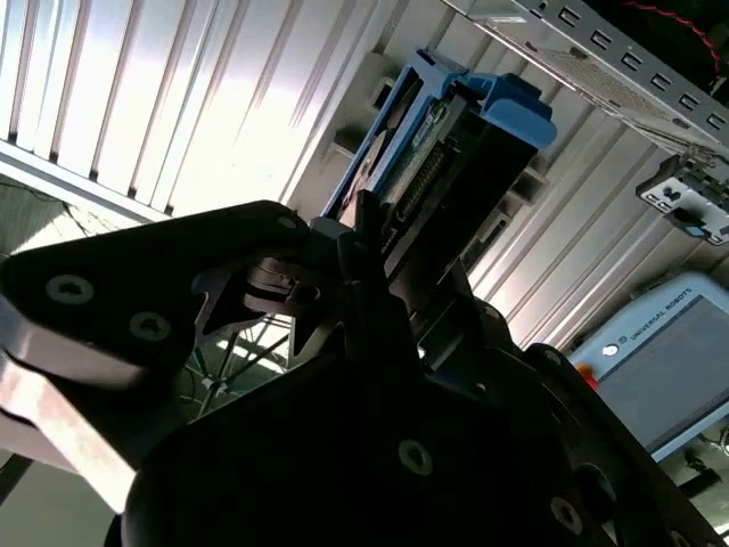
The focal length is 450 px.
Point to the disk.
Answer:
[457,125]

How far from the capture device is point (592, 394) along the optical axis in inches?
4.48

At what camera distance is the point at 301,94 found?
1.366 ft

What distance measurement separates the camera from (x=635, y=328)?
0.499 metres

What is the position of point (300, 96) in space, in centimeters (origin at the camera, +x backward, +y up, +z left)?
(-41.7, 16.3, 5.8)

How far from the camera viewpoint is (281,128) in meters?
0.432

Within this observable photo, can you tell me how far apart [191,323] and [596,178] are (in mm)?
474

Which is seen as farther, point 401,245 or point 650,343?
point 650,343

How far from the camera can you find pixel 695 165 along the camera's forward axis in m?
0.318

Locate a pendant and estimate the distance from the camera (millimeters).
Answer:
(666,365), 527 millimeters

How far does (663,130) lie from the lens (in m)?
0.327

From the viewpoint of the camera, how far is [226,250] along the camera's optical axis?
0.094 m

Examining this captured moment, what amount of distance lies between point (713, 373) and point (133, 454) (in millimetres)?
664

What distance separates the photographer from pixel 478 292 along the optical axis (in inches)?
20.40

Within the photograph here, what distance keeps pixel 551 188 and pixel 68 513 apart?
1553 mm

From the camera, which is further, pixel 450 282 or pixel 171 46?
pixel 171 46

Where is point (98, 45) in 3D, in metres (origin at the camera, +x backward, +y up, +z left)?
(-0.397, 0.202, 0.236)

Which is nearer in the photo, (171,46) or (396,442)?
(396,442)

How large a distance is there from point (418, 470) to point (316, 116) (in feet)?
1.326
